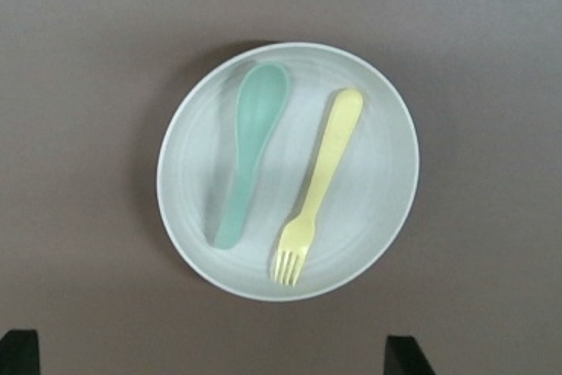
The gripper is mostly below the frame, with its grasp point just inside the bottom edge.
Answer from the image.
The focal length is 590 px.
How far off is the spoon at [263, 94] from the fingertips in each gripper direction in cm? right: 2.0 cm, up: 7.7 cm and forward: 26.6 cm
What's the camera's distance to the fork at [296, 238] in cm? ~46.5 cm
How far must you still advance to be level with the plate at [370, 194] in cm? ~30.8 cm
